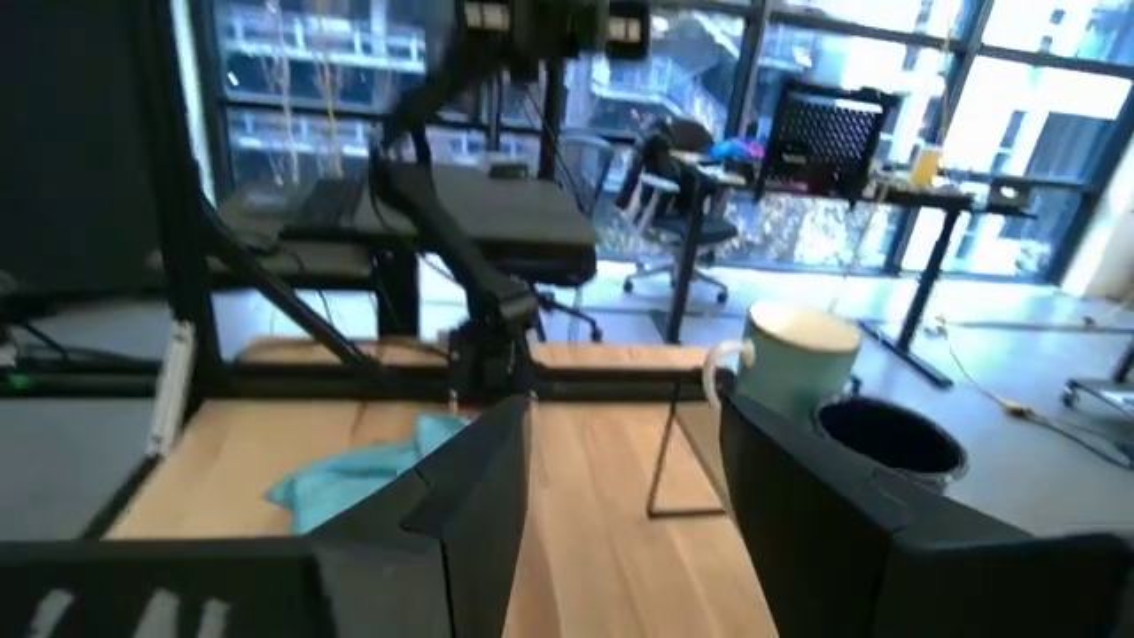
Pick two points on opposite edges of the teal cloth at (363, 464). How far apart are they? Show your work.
True size ≈ 19.7 cm
Opposite edges: (289, 509), (449, 414)
Size in pixels = √((449 - 289)² + (509 - 414)²) = 186 px
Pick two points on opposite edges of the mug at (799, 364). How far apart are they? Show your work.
True size ≈ 10.8 cm
Opposite edges: (713, 348), (849, 374)
Size in pixels = √((849 - 713)² + (374 - 348)²) = 138 px
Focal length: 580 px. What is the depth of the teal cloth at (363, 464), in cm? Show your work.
Distance = focal length · true size / size in pixels = 580 · 19.7 / 186 = 61.4 cm
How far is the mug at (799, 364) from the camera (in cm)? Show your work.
Distance = focal length · true size / size in pixels = 580 · 10.8 / 138 = 45.4 cm
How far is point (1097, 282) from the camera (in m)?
4.61
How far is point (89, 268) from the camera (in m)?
2.72
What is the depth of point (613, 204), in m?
4.01
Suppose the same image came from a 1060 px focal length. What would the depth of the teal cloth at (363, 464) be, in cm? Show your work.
Distance = focal length · true size / size in pixels = 1060 · 19.7 / 186 = 112.3 cm
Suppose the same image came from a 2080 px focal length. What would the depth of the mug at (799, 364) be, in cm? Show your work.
Distance = focal length · true size / size in pixels = 2080 · 10.8 / 138 = 162.8 cm
